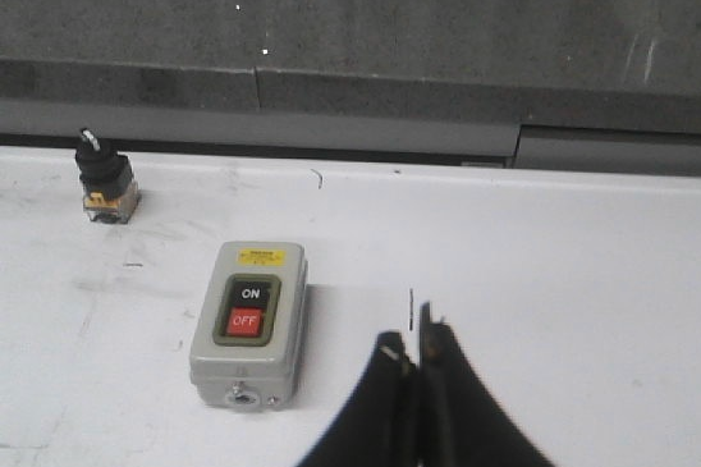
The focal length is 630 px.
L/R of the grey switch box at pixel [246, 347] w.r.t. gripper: left
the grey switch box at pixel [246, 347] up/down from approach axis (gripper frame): down: 131 mm
